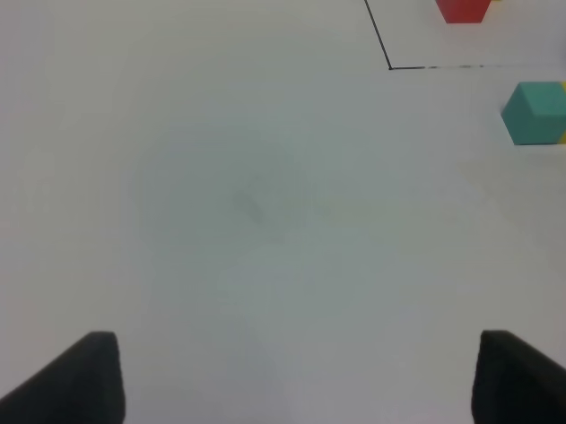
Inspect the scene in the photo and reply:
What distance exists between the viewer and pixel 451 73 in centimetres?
51.5

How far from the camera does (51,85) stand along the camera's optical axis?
47.5cm

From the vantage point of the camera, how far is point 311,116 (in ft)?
1.550

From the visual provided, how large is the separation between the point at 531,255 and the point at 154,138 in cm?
30.4

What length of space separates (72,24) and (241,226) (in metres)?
0.281

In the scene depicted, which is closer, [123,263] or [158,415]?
[158,415]

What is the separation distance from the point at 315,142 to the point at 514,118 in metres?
0.173

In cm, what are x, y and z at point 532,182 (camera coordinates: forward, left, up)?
(44.3, -20.1, 2.4)

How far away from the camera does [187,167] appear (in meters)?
0.433

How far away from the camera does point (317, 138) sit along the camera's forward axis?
458 mm

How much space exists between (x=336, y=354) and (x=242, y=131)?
0.204m

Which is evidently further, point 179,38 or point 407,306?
point 179,38

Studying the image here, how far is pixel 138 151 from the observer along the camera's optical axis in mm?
439

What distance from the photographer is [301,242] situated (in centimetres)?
39.8

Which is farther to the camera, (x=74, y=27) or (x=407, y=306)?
(x=74, y=27)

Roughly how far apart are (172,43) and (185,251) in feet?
0.752

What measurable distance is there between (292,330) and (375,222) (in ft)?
0.355

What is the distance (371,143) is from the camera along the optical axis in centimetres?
45.8

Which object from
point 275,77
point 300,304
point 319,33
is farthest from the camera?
point 319,33

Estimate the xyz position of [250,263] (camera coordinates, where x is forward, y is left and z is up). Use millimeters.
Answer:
(385, 23, -37)

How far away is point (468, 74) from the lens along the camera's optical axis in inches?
20.29

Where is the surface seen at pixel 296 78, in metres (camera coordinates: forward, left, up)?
(0.498, -0.012, 0.122)

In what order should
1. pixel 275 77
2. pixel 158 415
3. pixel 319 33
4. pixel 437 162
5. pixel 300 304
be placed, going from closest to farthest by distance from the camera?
pixel 158 415 → pixel 300 304 → pixel 437 162 → pixel 275 77 → pixel 319 33
